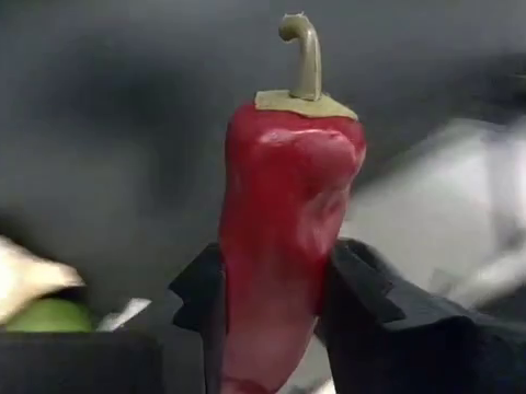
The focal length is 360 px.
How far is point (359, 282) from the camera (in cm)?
7.8
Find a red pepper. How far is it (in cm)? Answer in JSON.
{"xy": [294, 143], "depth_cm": 7.5}
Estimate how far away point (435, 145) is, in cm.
25.2
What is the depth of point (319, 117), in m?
0.078
